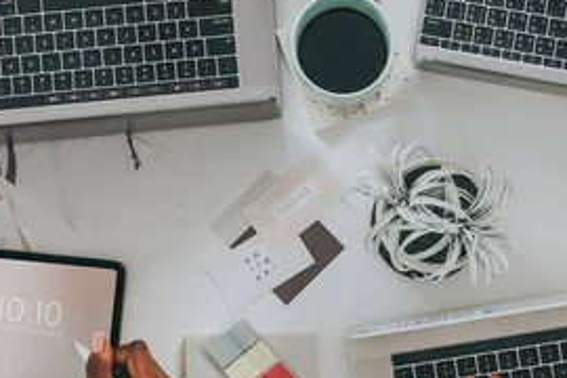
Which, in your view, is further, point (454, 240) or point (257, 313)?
point (257, 313)

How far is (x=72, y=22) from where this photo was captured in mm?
969

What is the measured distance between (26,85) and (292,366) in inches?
16.4

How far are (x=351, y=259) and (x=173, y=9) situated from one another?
1.10ft

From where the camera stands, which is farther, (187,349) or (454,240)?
(187,349)

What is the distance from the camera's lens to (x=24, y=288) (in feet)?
3.47

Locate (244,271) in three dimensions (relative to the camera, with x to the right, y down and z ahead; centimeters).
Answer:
(-4, 9, 106)

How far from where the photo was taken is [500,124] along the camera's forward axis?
3.51 ft

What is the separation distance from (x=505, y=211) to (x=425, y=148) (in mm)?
115

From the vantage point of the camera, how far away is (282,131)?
1.07 meters

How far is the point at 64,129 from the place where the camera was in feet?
3.37

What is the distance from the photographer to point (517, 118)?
1069mm

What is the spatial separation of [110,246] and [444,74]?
1.40 ft

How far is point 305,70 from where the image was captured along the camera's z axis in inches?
38.9

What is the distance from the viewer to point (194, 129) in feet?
3.53

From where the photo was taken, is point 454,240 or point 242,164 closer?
point 454,240

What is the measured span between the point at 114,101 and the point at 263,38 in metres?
0.16

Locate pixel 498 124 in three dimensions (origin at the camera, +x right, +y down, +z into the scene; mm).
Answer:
(245, -73, 1069)

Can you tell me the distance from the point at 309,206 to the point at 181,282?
169 mm

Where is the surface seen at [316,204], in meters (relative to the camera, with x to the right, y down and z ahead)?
(0.04, 0.02, 1.06)

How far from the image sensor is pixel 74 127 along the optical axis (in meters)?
1.02
